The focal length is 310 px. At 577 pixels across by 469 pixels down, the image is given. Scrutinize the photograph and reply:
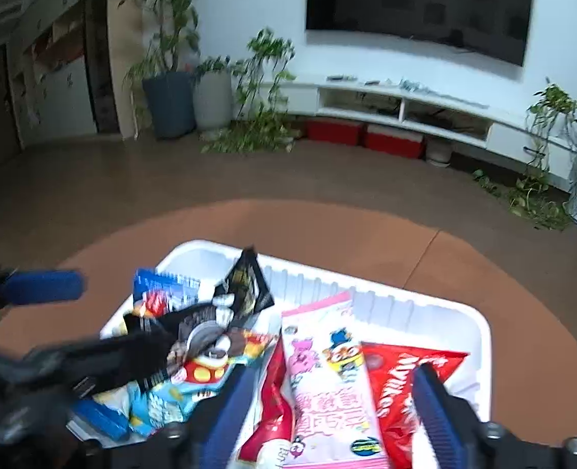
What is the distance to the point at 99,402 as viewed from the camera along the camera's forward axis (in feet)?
0.510

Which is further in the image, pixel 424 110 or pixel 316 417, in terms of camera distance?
pixel 424 110

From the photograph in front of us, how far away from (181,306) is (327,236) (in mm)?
189

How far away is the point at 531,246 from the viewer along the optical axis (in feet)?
3.716

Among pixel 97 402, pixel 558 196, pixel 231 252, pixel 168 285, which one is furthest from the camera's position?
pixel 558 196

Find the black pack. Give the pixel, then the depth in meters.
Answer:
(209,323), 0.196 meters

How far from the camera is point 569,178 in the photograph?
124.7cm

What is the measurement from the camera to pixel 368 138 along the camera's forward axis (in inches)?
76.66

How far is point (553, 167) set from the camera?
4.197 feet

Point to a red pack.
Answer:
(407, 379)

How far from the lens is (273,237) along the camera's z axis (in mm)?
352

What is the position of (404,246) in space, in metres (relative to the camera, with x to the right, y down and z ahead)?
(0.128, 0.012, 0.328)

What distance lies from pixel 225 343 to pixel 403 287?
0.173 meters

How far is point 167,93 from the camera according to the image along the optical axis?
2.105 metres

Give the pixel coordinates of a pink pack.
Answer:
(331, 394)

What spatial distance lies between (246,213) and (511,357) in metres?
0.338

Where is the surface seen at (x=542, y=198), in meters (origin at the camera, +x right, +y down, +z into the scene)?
(1.459, -0.291, 1.375)

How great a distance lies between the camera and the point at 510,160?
5.217 feet

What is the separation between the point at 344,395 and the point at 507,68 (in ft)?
7.109

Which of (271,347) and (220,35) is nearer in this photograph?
(271,347)
